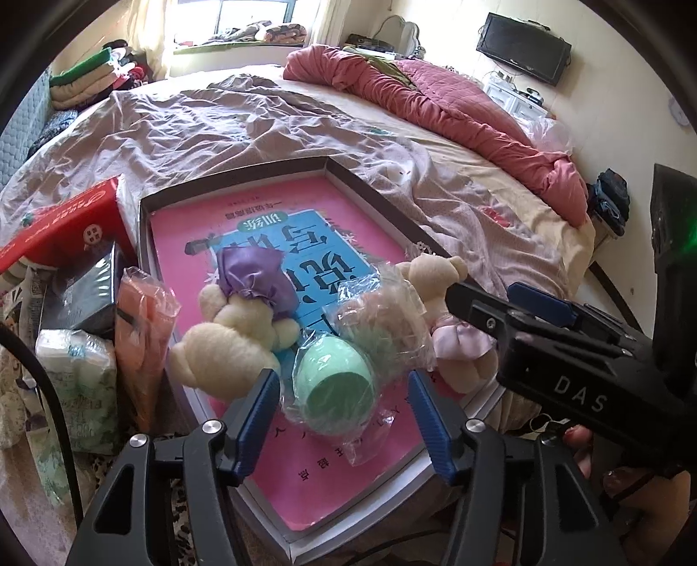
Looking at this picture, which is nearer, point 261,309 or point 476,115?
point 261,309

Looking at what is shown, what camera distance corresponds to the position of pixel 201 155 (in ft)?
0.999

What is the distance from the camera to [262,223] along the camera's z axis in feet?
0.783

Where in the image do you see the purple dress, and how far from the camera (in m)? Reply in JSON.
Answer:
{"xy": [255, 276], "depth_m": 0.147}

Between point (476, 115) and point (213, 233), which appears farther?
point (476, 115)

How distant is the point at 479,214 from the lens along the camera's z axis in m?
0.318

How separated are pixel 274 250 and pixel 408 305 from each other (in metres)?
0.094

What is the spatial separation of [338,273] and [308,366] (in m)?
0.105

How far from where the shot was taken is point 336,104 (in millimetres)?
616

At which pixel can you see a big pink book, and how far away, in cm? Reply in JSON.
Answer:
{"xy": [305, 478], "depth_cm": 12.4}

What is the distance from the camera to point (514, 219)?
36.0cm

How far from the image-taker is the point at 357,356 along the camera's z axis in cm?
14.1

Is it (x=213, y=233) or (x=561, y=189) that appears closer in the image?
(x=213, y=233)

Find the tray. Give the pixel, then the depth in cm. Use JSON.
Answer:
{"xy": [146, 244], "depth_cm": 17.9}

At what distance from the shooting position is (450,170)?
394 millimetres

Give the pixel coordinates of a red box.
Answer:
(64,226)

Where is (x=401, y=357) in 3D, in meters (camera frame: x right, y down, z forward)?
(0.032, 0.031, 0.152)

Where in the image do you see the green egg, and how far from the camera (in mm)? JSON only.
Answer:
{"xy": [332, 380], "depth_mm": 125}

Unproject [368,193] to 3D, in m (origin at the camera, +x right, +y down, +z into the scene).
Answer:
(0.024, -0.120, 0.269)

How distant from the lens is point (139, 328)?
9.5 centimetres

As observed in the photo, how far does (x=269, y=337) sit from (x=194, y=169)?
28.7 cm

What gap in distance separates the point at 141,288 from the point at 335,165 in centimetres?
26.5
